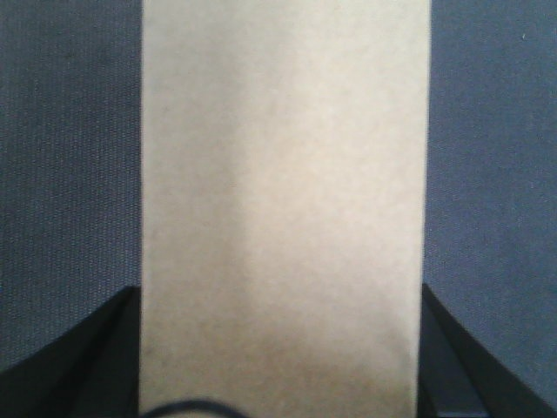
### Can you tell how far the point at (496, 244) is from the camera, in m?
0.312 metres

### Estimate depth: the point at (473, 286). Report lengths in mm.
306 millimetres

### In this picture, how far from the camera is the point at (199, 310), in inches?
3.0 inches

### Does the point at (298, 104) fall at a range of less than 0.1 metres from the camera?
yes

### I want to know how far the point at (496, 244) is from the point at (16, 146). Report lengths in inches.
12.6 inches

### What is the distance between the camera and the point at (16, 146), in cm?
24.3 centimetres

